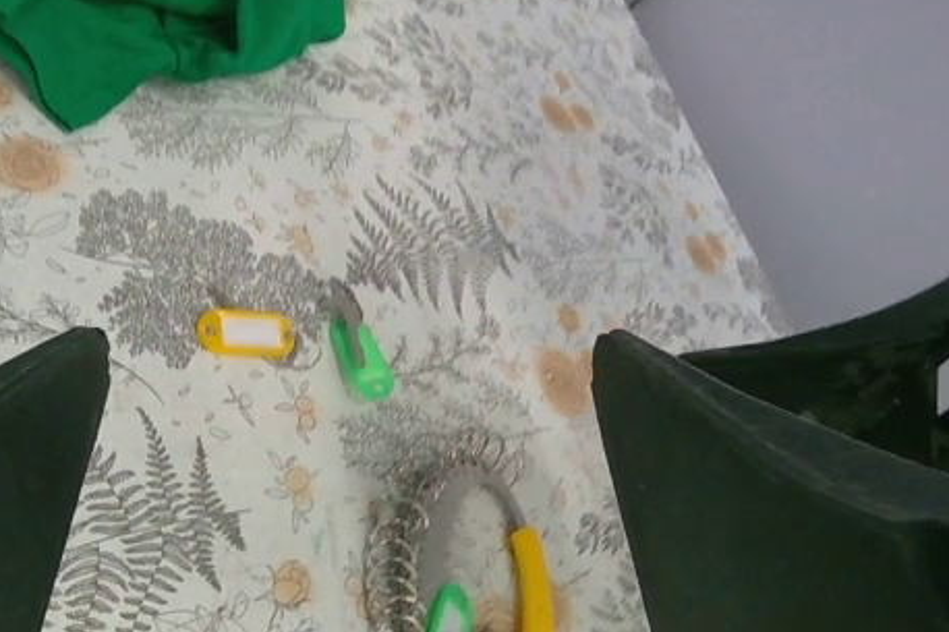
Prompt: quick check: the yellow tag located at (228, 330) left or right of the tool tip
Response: left

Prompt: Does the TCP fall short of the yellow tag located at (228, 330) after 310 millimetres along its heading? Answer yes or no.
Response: no

